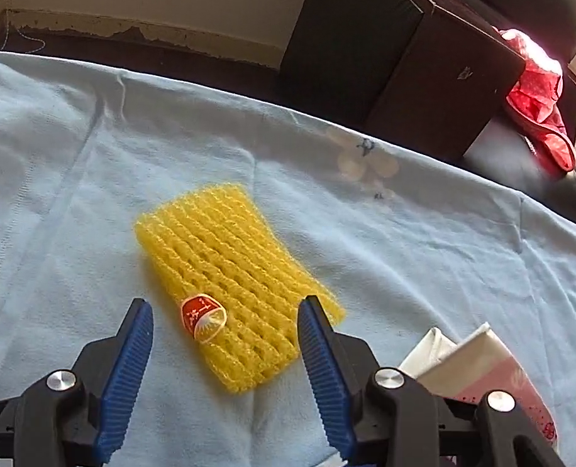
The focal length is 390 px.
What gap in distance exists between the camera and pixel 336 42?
2.290 ft

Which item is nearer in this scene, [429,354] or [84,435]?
[84,435]

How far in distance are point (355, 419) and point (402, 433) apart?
0.042 ft

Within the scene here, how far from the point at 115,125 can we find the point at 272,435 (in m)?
0.161

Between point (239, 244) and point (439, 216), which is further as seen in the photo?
point (439, 216)

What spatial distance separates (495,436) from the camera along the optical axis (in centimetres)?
6.2

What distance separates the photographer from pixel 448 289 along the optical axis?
0.204 metres

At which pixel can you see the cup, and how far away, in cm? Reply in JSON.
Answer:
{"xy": [493, 376], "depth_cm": 13.3}

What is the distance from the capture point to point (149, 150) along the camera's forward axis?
18.0cm

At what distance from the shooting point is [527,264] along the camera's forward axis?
0.248 metres

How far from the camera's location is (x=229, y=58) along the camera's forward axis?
1170 mm

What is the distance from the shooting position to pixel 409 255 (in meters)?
0.206

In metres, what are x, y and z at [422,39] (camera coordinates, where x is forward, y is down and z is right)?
(0.422, -0.236, 0.177)

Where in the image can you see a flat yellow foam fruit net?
(236,282)

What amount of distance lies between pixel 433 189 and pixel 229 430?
0.613 feet

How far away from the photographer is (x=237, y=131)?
200 millimetres

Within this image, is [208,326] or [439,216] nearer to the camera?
[208,326]

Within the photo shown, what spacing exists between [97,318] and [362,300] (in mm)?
115

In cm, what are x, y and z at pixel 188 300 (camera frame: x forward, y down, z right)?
(13.3, 2.4, -3.5)
